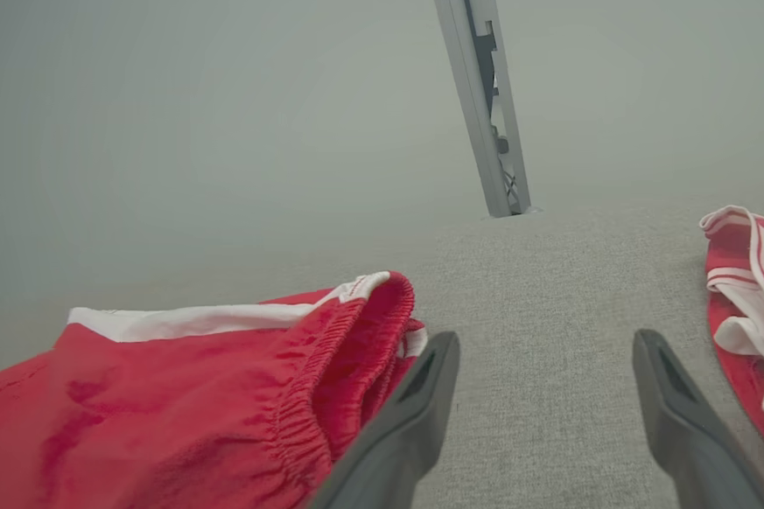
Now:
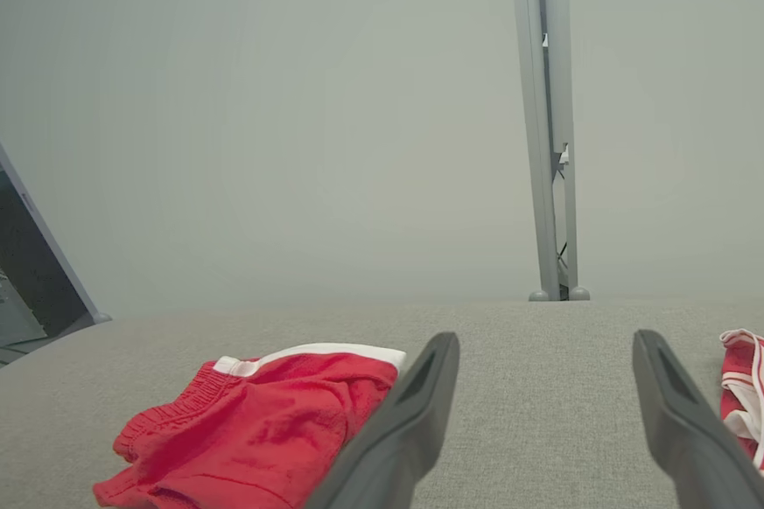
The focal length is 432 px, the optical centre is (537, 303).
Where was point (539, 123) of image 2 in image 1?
[455, 1]
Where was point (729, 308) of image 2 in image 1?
[708, 196]
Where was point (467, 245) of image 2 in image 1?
[396, 171]
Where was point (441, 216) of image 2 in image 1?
[357, 138]
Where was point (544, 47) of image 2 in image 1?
out of view
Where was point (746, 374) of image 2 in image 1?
[740, 268]
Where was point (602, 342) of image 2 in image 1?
[549, 255]
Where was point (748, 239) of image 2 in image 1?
[722, 124]
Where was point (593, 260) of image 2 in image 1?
[547, 172]
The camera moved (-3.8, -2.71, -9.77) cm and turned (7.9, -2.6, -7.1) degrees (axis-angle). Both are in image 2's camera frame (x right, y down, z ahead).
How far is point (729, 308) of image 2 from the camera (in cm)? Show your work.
In image 1: (708, 196)
Lens distortion: small
With the camera's turn undone = (708, 196) rotated by (-7.9, 2.6, 7.1) degrees = (736, 279)
Shift in y = 279 - 308 = -29 px
Pixels from centre = 279 - 303 = -24 px
Depth = (focal length · move down - pixels from centre · move ahead) / shift = (432 · (-2.71) - (-24) · (-9.77)) / (-29) = (-1170.72 - 234.48) / (-29) = -1405.2 / (-29) = 48.5 cm
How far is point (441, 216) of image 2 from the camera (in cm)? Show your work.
In image 1: (357, 138)
Lens distortion: small
With the camera's turn undone = (357, 138) rotated by (-7.9, 2.6, 7.1) degrees = (404, 187)
Shift in x = 404 - 441 = -37 px
Pixels from centre = 404 - 537 = -133 px
Depth = (focal length · move right - pixels from centre · move ahead) / shift = (432 · (-3.8) - (-133) · (-9.77)) / (-37) = (-1641.6 - 1299.41) / (-37) = -2941.01 / (-37) = 79.5 cm
